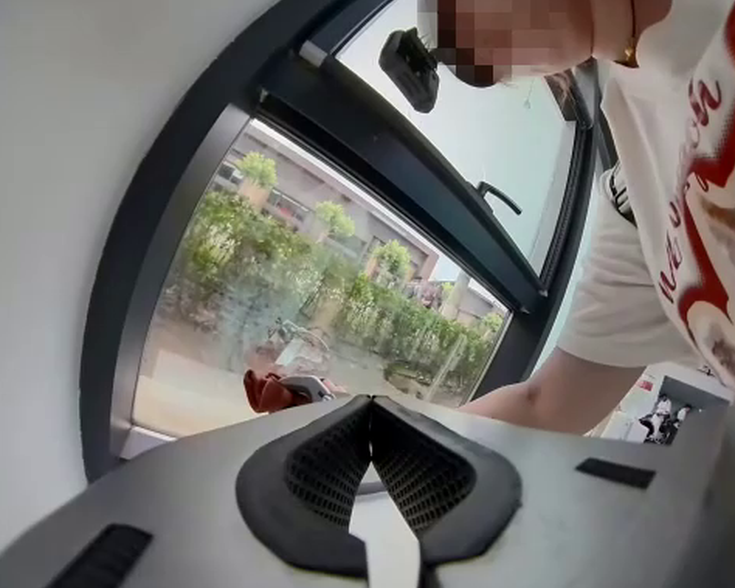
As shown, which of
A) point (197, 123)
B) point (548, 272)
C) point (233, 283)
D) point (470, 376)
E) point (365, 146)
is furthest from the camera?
point (470, 376)

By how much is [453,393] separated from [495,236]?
20.73 inches

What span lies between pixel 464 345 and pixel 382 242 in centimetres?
42.9

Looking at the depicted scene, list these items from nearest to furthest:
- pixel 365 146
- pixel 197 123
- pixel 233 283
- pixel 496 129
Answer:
pixel 197 123 < pixel 365 146 < pixel 233 283 < pixel 496 129

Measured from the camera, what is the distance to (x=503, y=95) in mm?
454

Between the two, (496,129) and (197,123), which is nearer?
(197,123)

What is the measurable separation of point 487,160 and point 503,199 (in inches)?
4.08

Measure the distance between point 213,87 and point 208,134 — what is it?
0.048m

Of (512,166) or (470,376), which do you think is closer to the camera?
(512,166)

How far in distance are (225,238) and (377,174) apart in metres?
0.260

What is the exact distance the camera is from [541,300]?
0.654 m

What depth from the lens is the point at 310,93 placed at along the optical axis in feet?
0.760

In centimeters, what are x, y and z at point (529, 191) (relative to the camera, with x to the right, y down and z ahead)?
(49.3, -30.3, 58.8)

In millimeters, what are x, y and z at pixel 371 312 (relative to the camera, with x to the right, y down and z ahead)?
(8, 40, 495)

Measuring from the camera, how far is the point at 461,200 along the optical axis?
15.40 inches

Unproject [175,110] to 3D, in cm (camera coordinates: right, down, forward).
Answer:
(-17.9, -16.7, 14.2)

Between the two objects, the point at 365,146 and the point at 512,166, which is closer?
the point at 365,146

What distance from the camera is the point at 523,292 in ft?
1.951

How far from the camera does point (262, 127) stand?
29.2 centimetres

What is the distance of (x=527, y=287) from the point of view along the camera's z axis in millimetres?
599

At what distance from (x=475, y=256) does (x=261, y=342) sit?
17.76 inches

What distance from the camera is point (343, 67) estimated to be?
220 mm

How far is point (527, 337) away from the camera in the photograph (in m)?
0.659
